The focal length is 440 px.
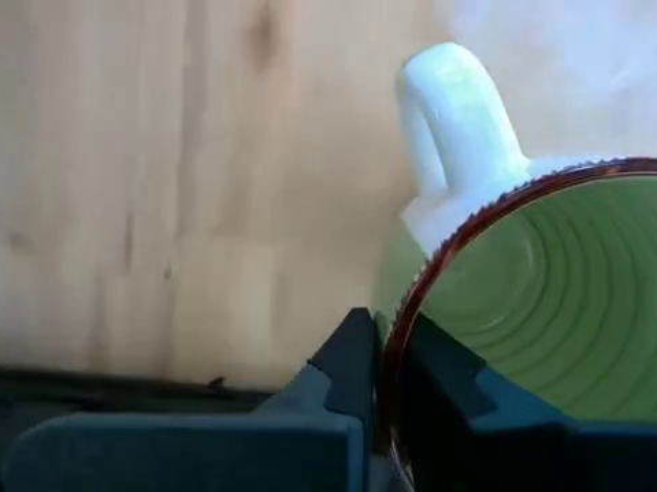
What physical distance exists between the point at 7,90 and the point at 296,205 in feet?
0.42

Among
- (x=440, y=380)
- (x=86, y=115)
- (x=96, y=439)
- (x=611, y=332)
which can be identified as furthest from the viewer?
(x=86, y=115)

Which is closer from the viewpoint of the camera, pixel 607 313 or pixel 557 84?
pixel 607 313

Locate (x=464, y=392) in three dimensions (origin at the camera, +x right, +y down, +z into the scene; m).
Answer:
(0.020, 0.021, 0.064)

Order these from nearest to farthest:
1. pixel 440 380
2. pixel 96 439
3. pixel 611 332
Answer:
pixel 96 439 < pixel 440 380 < pixel 611 332

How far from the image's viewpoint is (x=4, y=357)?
205mm

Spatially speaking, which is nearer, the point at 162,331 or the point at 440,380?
the point at 440,380

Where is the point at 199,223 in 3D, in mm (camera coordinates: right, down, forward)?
(-57, -10, 195)

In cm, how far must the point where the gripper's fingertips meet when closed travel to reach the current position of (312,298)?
9.6

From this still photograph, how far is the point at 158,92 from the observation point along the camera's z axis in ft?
0.60

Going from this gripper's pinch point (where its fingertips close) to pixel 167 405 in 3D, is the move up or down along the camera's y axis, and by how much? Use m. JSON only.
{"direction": "down", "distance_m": 0.053}

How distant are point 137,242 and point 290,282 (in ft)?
0.23

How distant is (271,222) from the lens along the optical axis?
19.6 centimetres

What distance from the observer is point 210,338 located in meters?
0.21

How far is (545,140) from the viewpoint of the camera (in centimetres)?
19.3

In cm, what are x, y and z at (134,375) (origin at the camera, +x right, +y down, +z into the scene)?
(-9.2, 6.2, 20.9)

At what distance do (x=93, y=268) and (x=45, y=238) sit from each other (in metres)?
0.02

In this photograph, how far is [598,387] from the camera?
0.12 meters

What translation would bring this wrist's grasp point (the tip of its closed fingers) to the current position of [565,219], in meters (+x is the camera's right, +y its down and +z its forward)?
(0.055, -0.028, 0.011)

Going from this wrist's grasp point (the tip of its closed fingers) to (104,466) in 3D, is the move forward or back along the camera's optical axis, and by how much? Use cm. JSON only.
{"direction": "back", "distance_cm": 7.2}

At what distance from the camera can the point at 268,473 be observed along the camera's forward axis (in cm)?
3.7

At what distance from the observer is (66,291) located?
19.9 centimetres

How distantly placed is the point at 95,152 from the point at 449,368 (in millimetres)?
177

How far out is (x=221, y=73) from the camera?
18.3cm

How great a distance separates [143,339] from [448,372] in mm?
173

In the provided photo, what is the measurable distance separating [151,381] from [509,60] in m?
0.22
